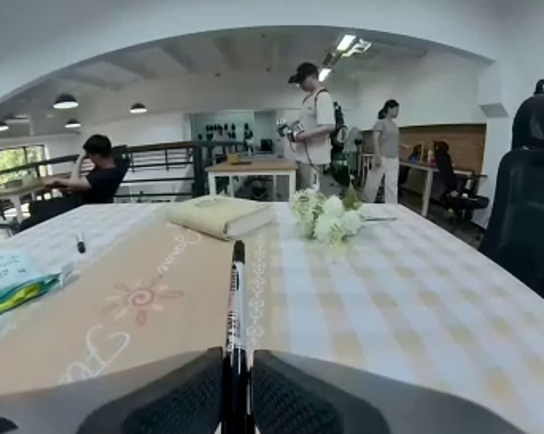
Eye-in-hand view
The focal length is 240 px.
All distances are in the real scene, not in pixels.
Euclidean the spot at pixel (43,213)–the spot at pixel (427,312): 2.4 meters
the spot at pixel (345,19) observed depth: 2.1 meters
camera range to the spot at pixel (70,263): 0.4 meters
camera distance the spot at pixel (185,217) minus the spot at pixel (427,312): 0.3 meters
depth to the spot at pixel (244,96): 4.7 meters
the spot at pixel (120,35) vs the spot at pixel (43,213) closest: The spot at pixel (43,213)
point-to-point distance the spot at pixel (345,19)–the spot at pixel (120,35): 2.5 meters
